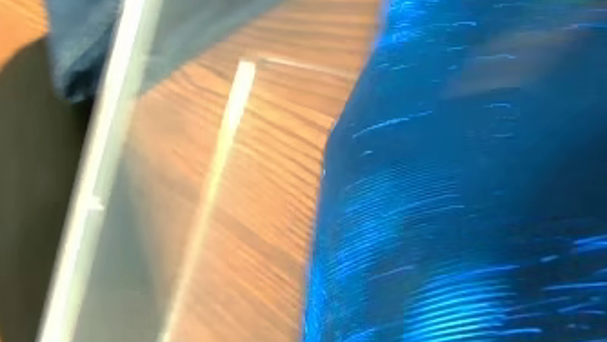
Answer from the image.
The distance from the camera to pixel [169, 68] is 38.5 cm.
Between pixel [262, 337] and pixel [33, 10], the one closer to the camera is pixel [262, 337].
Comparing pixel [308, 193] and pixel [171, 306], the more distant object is pixel [171, 306].
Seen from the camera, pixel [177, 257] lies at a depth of 36.5 cm.
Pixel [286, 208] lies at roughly 30.8 cm from the camera.
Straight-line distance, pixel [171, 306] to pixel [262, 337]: 8.0 cm.
